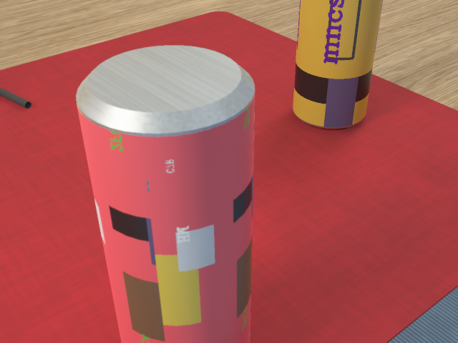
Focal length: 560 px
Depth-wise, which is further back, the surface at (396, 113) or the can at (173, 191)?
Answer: surface at (396, 113)
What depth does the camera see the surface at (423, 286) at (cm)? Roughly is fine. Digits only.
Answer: 28
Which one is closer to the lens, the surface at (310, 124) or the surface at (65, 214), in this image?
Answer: surface at (65, 214)
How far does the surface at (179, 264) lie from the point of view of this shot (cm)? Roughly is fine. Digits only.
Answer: 17
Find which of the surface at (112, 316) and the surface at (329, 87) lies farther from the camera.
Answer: surface at (329, 87)
